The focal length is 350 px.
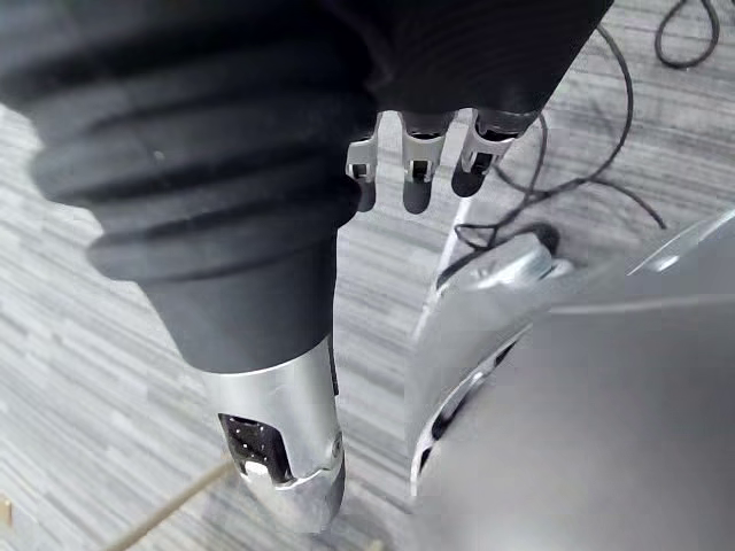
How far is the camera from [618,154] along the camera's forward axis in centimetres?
51.1

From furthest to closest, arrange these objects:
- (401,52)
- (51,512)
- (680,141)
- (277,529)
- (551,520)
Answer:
(51,512)
(277,529)
(680,141)
(551,520)
(401,52)

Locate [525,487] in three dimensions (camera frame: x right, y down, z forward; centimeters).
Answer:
(4.7, 5.6, 9.7)

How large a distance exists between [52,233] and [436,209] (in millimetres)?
1229

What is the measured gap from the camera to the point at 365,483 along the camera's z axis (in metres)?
0.716

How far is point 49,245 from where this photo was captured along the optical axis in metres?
1.118

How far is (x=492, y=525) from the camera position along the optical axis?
10.1cm

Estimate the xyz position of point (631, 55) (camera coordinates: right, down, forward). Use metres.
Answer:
(0.395, -0.337, 0.494)

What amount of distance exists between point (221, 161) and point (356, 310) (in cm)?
65.7

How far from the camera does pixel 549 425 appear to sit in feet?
0.335

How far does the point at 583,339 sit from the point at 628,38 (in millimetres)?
618

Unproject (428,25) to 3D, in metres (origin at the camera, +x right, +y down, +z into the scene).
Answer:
(0.013, -0.048, 0.063)

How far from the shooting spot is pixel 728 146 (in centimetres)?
45.9

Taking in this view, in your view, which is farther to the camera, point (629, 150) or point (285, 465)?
point (629, 150)

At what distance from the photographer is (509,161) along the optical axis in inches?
22.62

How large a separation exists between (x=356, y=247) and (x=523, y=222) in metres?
0.304

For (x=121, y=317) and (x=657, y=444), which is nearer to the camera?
(x=657, y=444)

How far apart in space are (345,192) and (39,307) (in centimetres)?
153.8

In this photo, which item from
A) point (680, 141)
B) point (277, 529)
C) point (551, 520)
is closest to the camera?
point (551, 520)

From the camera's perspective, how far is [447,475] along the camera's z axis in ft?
0.379

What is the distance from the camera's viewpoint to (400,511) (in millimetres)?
688

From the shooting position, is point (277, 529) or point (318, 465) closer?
point (318, 465)

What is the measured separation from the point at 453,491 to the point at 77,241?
4.323ft
